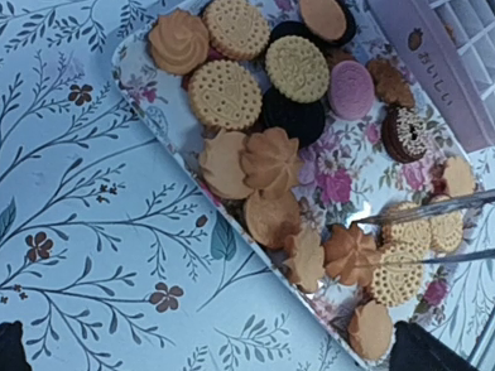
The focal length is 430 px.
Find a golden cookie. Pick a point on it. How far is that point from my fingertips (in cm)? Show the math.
Where the fingertips would meet: pixel (208, 352), depth ≈ 9.4 cm
Golden cookie: pixel (296, 64), depth ≈ 27.7 cm
Forward = object depth − fingertip depth = 27.7 − 9.4 = 18.3 cm
Right of the fingertips ≈ 5.8 cm
Down from the fingertips ≈ -9.8 cm
Total distance = √(forward² + right² + down²) = √(18.3² + 5.8² + (-9.8)²) = 21.6 cm
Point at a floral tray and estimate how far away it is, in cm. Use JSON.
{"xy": [350, 178], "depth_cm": 29.6}
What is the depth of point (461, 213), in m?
0.341
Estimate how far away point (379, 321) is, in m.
0.258
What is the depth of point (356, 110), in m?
0.302
